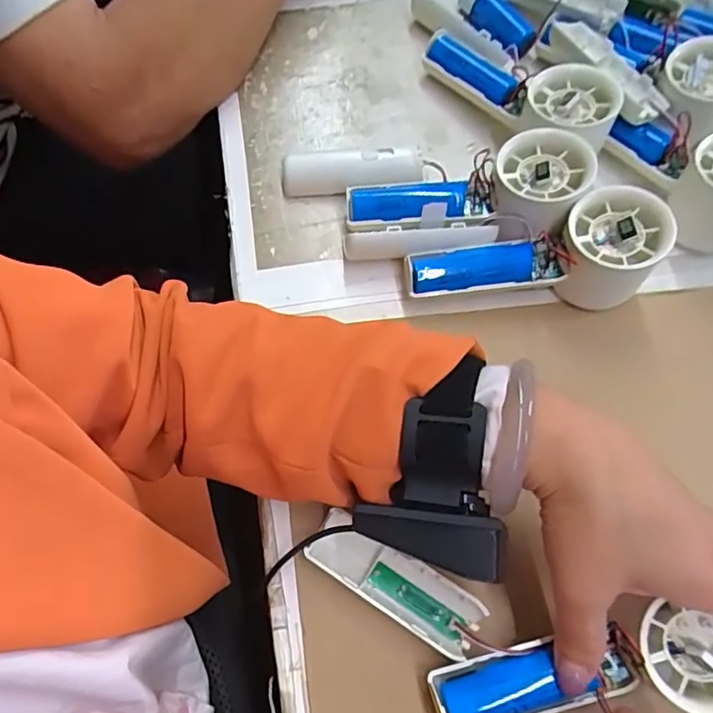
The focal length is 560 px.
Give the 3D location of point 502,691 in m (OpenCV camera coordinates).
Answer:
(0.069, 0.163, 0.264)

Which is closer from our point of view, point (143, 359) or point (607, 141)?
point (143, 359)

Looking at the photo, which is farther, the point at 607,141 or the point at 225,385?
the point at 607,141

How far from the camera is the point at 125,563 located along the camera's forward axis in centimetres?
22.6

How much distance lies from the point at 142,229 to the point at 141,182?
0.074m

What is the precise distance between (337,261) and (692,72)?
0.264 meters

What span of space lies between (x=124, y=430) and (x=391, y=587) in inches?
6.42

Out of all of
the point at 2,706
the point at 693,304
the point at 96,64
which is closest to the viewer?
the point at 2,706

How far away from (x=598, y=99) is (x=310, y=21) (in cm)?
23.6

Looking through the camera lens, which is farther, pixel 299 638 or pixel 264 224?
pixel 264 224

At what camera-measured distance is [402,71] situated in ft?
1.552

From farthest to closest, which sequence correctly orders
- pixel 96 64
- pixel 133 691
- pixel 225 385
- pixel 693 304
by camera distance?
pixel 693 304 → pixel 96 64 → pixel 225 385 → pixel 133 691

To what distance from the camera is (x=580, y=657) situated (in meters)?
0.251

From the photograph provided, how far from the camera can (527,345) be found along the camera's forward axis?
38.5 centimetres

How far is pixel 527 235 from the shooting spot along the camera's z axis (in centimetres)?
37.5

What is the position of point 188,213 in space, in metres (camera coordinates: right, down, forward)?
(-0.173, -0.140, 0.568)

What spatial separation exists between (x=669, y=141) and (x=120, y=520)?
419 mm

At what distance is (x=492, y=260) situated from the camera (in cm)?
37.0

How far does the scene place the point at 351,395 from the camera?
25.4 centimetres

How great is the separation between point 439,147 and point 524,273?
13.5 cm

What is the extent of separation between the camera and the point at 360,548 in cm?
29.9

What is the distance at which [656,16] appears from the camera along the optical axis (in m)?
0.484

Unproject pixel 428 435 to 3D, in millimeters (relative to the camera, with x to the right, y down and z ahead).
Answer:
(30, 36, 246)
